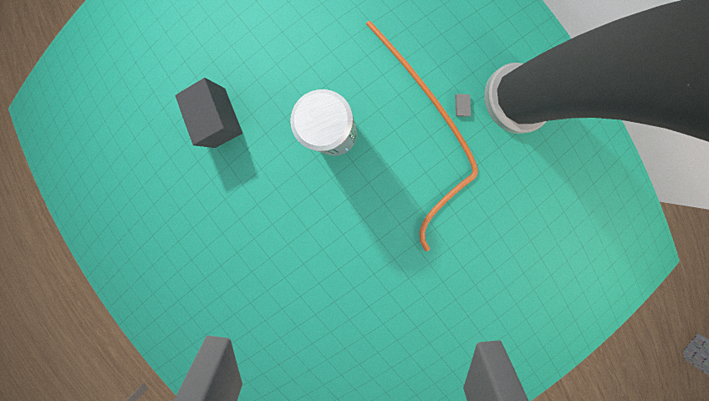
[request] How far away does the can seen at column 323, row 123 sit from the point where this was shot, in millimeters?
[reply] Looks like 286 millimeters.
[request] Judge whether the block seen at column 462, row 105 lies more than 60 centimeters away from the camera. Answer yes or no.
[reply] No
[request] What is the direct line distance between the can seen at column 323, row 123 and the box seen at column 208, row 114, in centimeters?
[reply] Looks like 15.8 centimeters.
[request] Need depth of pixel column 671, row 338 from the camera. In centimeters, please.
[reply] The camera is 130.0 centimeters from pixel column 671, row 338.
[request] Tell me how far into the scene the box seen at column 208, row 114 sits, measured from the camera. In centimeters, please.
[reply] Looks like 35.8 centimeters.
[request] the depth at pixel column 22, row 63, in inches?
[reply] That's 50.4 inches.
